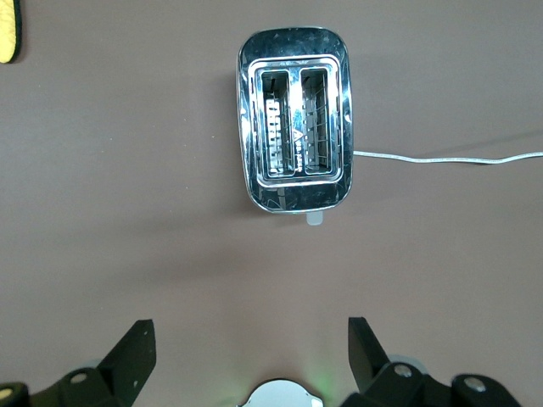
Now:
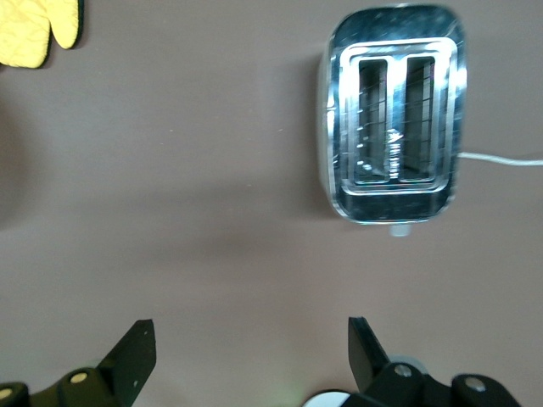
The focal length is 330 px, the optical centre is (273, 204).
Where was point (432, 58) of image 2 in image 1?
[324, 70]
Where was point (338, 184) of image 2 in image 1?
[252, 178]
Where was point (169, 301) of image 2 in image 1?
[114, 302]
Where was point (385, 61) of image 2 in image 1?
[286, 73]
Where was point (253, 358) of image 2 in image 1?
[198, 353]
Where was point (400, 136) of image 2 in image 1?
[301, 135]
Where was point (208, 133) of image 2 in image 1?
[146, 141]
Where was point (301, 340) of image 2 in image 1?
[243, 332]
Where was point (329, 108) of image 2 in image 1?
[242, 114]
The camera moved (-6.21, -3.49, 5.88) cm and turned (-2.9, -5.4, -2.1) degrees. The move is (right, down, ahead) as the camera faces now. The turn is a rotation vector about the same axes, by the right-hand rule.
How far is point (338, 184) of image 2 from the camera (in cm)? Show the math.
In image 1: (252, 178)
Lens distortion: small
Without the rotation = (252, 178) rotated by (2.9, 5.4, 2.1) degrees = (284, 161)
Parallax in x = 284 - 338 = -54 px
Pixels from centre = 284 - 273 = 11 px
Depth = (focal length * move right - pixels from centre * move ahead) / parallax = (330 * (-6.21) - 11 * 5.88) / (-54) = (-2049.3 - 64.68) / (-54) = -2113.98 / (-54) = 39.1 cm
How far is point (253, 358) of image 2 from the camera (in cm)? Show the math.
In image 1: (198, 353)
Lens distortion: small
Without the rotation = (198, 353) rotated by (2.9, 5.4, 2.1) degrees = (226, 329)
Parallax in y = 329 - 358 = -29 px
Pixels from centre = 329 - 204 = 125 px
Depth = (focal length * move down - pixels from centre * move ahead) / parallax = (330 * (-3.49) - 125 * 5.88) / (-29) = (-1151.7 - 735) / (-29) = -1886.7 / (-29) = 65.1 cm
